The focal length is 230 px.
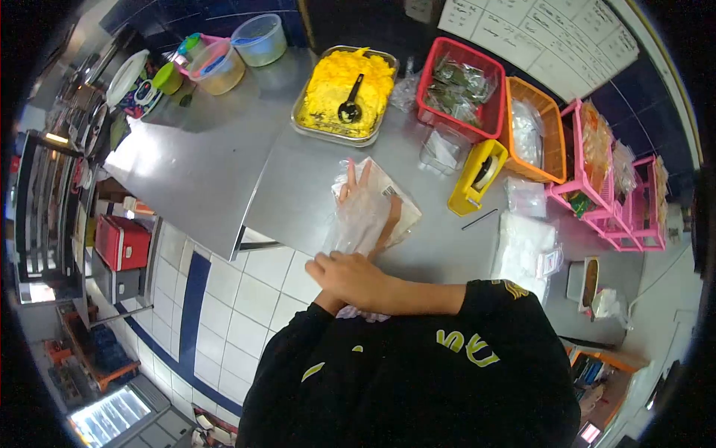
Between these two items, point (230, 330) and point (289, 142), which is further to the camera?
point (230, 330)

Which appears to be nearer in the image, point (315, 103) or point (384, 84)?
point (384, 84)

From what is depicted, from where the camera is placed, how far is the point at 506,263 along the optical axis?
1.655 feet

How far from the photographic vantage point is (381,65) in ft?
1.656

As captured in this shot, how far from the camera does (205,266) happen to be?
4.415ft

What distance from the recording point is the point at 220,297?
1.370 m

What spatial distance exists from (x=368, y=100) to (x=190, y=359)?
7.689 ft

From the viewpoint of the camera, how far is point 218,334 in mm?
1378

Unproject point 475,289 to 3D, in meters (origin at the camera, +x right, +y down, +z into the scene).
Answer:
(0.174, 0.099, 0.302)

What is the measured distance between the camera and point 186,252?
1.352 meters

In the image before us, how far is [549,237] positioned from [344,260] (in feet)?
2.001

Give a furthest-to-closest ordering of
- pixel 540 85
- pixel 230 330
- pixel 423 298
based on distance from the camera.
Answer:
pixel 230 330 > pixel 540 85 > pixel 423 298

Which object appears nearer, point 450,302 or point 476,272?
point 450,302

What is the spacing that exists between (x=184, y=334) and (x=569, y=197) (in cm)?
256.3

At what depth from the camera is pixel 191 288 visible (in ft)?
4.443

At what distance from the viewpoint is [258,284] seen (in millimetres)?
1391

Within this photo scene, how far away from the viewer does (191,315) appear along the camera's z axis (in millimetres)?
1373

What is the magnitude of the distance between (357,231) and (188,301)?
179.0 centimetres

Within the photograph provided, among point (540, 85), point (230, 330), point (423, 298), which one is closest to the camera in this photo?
point (423, 298)

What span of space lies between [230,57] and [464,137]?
28.93 inches

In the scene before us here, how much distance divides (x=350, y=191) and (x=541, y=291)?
0.613 meters

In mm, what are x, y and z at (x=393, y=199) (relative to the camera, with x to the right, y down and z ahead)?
(66, -43, 431)

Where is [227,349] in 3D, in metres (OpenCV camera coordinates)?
(-1.032, 0.997, 1.386)
